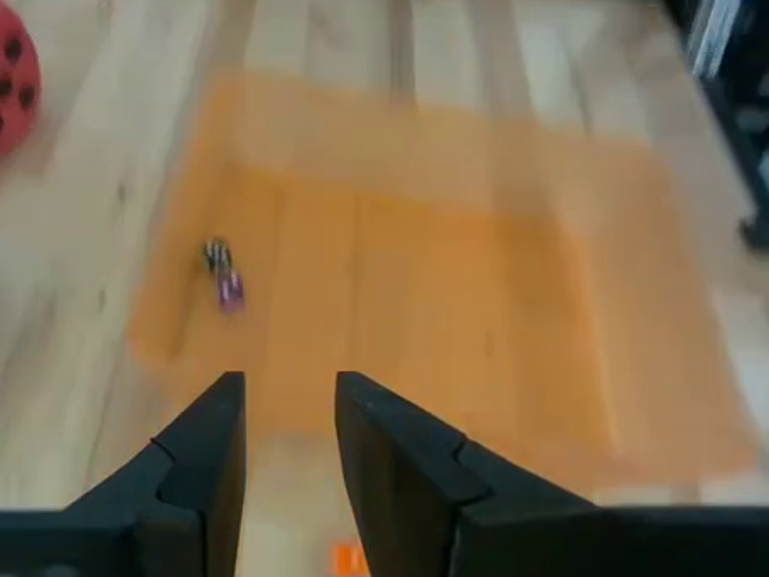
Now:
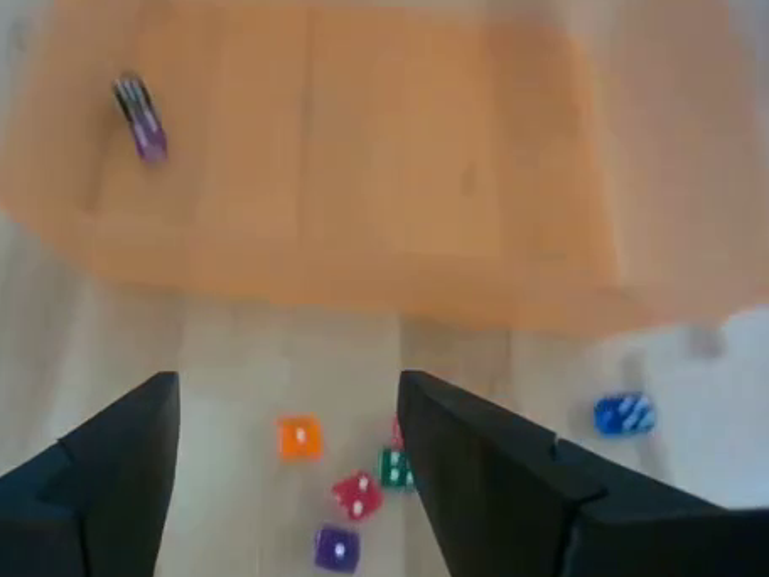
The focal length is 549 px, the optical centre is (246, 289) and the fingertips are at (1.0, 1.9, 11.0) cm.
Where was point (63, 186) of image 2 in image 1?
[155, 327]
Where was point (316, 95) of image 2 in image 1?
[363, 264]
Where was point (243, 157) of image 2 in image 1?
[305, 314]
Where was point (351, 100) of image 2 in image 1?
[391, 271]
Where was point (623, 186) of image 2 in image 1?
[613, 362]
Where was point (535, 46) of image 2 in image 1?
[538, 234]
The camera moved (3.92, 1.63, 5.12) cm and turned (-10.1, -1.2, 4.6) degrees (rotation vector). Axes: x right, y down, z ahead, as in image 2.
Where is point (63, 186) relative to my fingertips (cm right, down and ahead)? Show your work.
Match in image 1: (155, 327)
Lens distortion: small
Corrected for the turn = (155, 327) rotated by (10.1, 1.2, -4.6) degrees = (166, 237)
Parallax in x = 166 - 63 = 103 px
Pixels from centre = 166 - 246 = -80 px
Depth = (focal length * move right - pixels from centre * move ahead) / parallax = (549 * 3.92 - (-80) * 5.12) / 103 = (2152.08 - (-409.6)) / 103 = 2561.68 / 103 = 24.9 cm
Right of the camera = (x - centre x) * depth / focal length = (63 - 246) * 24.9 / 549 = -8.3 cm
Down from the camera = (y - centre y) * depth / focal length = (186 - 289) * 24.9 / 549 = -4.7 cm
From the fingertips = (right, down, depth) - fingertips = (-8.3, -4.7, 24.9) - (1.0, 1.9, 11.0) = (-9.3, -6.6, 13.9) cm
Between the fingers? no
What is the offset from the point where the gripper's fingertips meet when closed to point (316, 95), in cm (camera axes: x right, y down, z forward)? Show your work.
Match in image 1: (363, 264)
Lens distortion: small
Corrected for the turn = (363, 264) rotated by (10.1, 1.2, -4.6) degrees = (372, 155)
Parallax in y = 155 - 95 = 60 px
Pixels from centre = 155 - 289 = -134 px
Depth = (focal length * move down - pixels from centre * move ahead) / parallax = (549 * 1.63 - (-134) * 5.12) / 60 = (894.87 - (-686.08)) / 60 = 1580.95 / 60 = 26.3 cm
Right of the camera = (x - centre x) * depth / focal length = (316 - 246) * 26.3 / 549 = 3.4 cm
Down from the camera = (y - centre y) * depth / focal length = (95 - 289) * 26.3 / 549 = -9.3 cm
From the fingertips = (right, down, depth) - fingertips = (3.4, -9.3, 26.3) - (1.0, 1.9, 11.0) = (2.4, -11.2, 15.3) cm
Between the fingers? no
